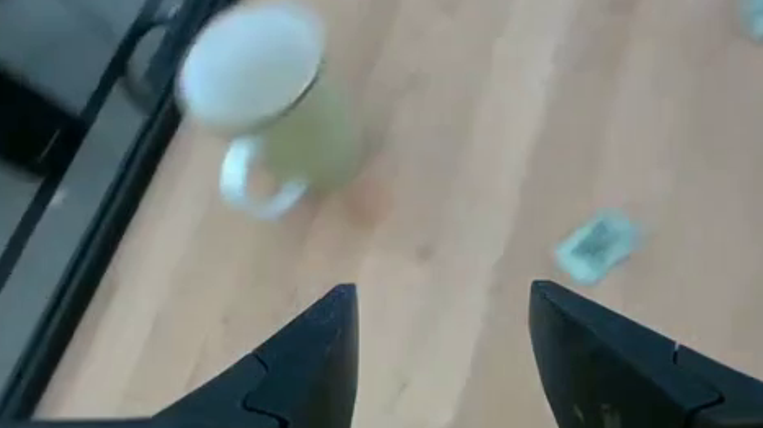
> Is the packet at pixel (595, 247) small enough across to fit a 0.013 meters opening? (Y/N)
N
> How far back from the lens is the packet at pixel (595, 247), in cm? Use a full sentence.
The packet at pixel (595, 247) sits 35.5 centimeters from the camera.
